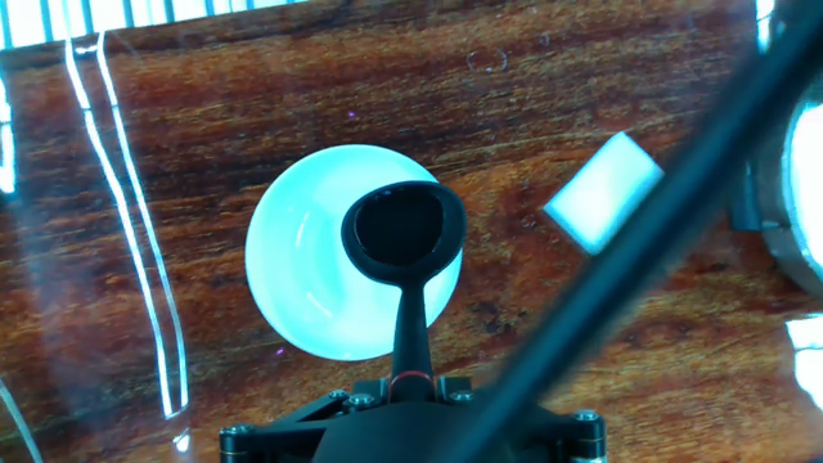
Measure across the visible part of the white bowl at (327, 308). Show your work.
Actual span ≈ 17.9 cm
Edge pixels: (304, 350), (357, 145)
Apparent span = sqrt((357 - 304)^2 + (350 - 145)^2) = 212 px
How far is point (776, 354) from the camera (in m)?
0.592
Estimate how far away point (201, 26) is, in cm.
58.1
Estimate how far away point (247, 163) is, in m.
0.577
